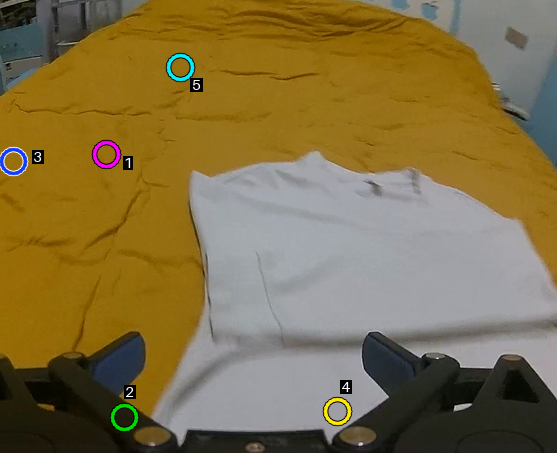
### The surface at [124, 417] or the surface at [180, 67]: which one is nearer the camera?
The surface at [124, 417].

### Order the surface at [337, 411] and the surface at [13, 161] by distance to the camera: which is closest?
The surface at [337, 411].

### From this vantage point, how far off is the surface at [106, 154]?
41 cm.

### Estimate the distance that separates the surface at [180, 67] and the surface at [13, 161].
50 cm.

